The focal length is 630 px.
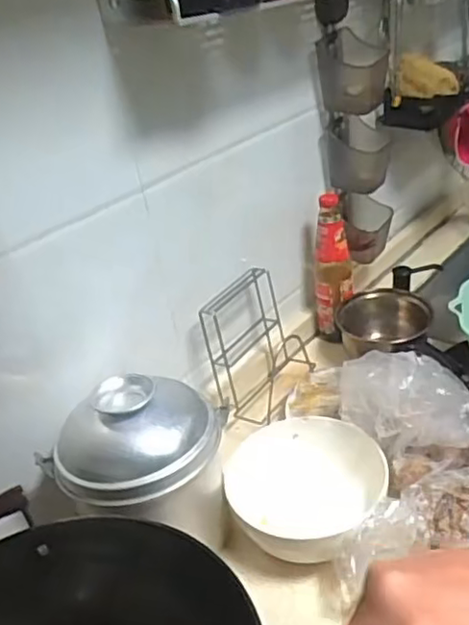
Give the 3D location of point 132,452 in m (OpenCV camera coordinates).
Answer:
(-0.113, 0.156, 0.713)

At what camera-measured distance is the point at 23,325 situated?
825 millimetres

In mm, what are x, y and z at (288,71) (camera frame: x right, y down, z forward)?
(87, -382, 1004)

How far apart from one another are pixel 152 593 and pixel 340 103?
799mm

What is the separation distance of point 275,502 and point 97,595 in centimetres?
32.6

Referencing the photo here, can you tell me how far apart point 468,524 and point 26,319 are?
1.956 ft

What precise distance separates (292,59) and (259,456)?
2.031 feet

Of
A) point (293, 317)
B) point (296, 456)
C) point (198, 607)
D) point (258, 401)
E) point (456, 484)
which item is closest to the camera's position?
point (198, 607)

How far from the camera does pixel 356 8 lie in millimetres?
1089

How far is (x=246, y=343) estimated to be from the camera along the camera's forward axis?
107.4 centimetres

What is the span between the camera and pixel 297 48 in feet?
3.32

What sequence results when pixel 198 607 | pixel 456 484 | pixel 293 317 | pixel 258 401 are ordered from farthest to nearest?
pixel 293 317, pixel 258 401, pixel 456 484, pixel 198 607

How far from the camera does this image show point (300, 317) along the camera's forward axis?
3.924ft

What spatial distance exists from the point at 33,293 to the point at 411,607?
65.7 cm

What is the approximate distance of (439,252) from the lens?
1471 millimetres

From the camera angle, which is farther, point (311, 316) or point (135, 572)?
point (311, 316)

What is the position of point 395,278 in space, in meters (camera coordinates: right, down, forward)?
(0.301, -0.064, 1.161)

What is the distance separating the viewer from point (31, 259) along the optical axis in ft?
2.58

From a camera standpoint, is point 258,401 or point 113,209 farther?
point 258,401

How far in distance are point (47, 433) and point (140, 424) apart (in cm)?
22.4

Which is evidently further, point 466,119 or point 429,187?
point 429,187

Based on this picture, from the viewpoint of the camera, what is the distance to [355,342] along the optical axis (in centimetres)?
103.9

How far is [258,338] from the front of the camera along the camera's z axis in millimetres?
1070
